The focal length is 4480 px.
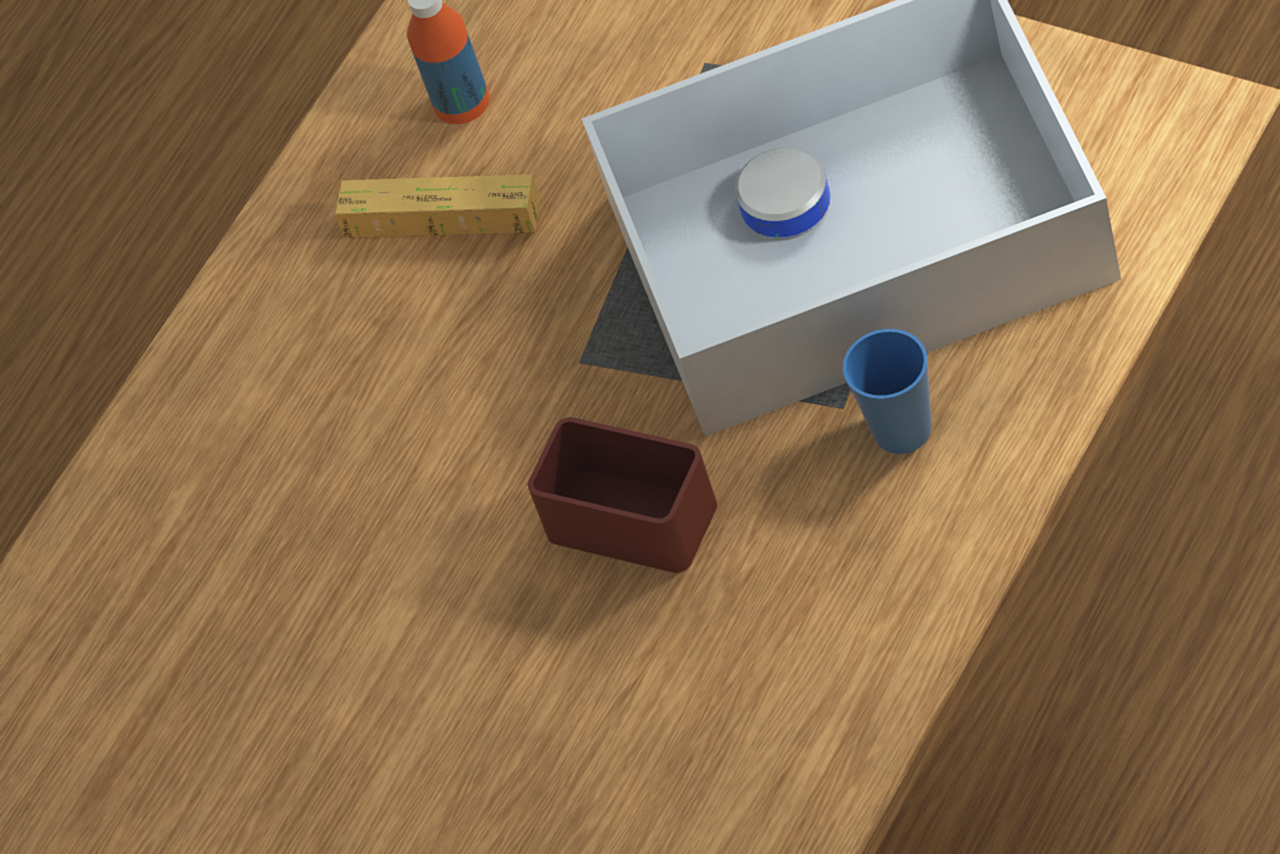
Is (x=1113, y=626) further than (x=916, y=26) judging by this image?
Yes

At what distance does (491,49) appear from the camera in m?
4.337

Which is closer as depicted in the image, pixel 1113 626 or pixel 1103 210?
pixel 1103 210

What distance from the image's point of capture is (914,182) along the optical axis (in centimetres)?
413.6

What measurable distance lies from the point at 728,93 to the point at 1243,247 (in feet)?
3.122

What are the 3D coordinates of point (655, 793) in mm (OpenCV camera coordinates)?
(13, 312, 3815)

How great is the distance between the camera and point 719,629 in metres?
3.898

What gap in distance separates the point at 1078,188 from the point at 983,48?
0.737 ft

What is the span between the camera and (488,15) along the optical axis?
4.363m

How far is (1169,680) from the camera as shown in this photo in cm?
458.2

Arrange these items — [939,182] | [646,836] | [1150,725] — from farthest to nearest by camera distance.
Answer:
[1150,725]
[939,182]
[646,836]

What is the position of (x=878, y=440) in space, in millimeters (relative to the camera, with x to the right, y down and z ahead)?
(211, 12, 3962)

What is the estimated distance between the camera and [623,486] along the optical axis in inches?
157.58

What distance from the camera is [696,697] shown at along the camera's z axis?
3.862 metres

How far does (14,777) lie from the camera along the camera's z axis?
3.956 meters

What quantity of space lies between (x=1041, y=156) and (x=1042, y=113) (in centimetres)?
5.9

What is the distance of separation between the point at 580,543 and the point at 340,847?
34.9 cm
